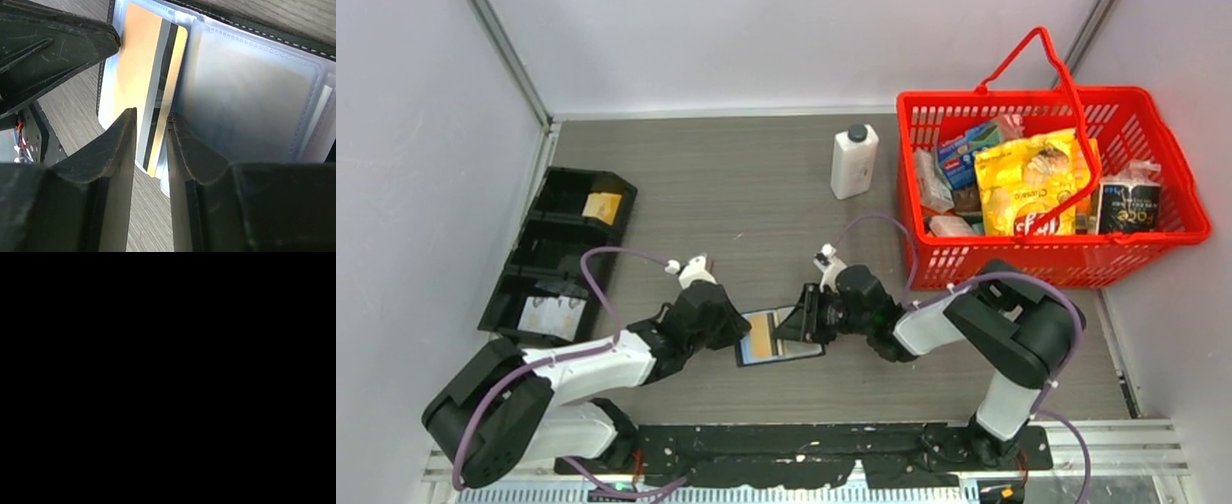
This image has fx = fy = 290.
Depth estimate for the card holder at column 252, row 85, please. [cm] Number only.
11.0

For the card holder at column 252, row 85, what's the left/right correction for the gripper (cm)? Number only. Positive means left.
-3.9

